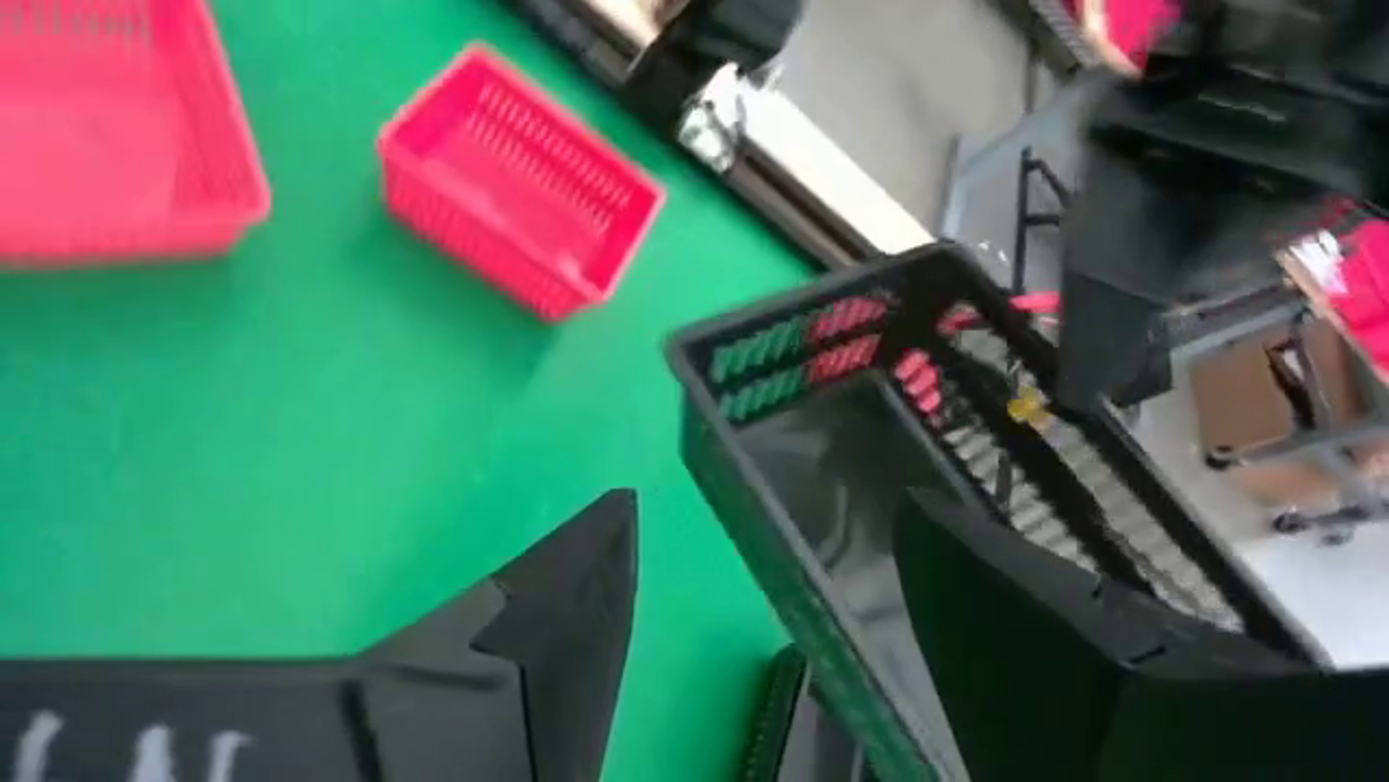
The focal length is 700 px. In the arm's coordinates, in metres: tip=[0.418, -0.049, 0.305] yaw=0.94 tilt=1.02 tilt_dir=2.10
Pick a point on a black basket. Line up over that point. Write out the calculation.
Black basket: pixel (812, 442)
Spot straight below the gripper: (373, 706)
Gap right in the image ≈ 0.078 m
Gap up in the image ≈ 0.063 m
Image right, in the arm's axes = (cos(yaw), sin(yaw)) = (cos(0.94), sin(0.94)) = (0.590, 0.808)
Image up, in the arm's axes = (-sin(yaw), cos(yaw)) = (-0.808, 0.590)
Move = gap right × image right + gap up × image up = 0.078 × (0.590, 0.808) + 0.063 × (-0.808, 0.590) = (-0.005, 0.100) m
New position = tip + move = (0.418, -0.049) + (-0.005, 0.100) = (0.413, 0.051) m
Distance to move = √((-0.005)² + 0.100²) = 0.100 m
Already lined up (within 0.02 m)? 0.100 ≥ 0.02, so no
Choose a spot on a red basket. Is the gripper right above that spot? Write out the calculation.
Red basket: pixel (513, 187)
Spot straight below the gripper: (373, 706)
Gap right in the image ≈ 0.012 m
Gap up in the image ≈ 0.317 m
Image right, in the arm's axes = (cos(yaw), sin(yaw)) = (cos(0.94), sin(0.94)) = (0.590, 0.808)
Image up, in the arm's axes = (-sin(yaw), cos(yaw)) = (-0.808, 0.590)
Move = gap right × image right + gap up × image up = 0.012 × (0.590, 0.808) + 0.317 × (-0.808, 0.590) = (-0.249, 0.197) m
New position = tip + move = (0.418, -0.049) + (-0.249, 0.197) = (0.169, 0.148) m
Distance to move = √((-0.249)² + 0.197²) = 0.318 m
Lined up (within 0.02 m)? 0.318 ≥ 0.02, so no
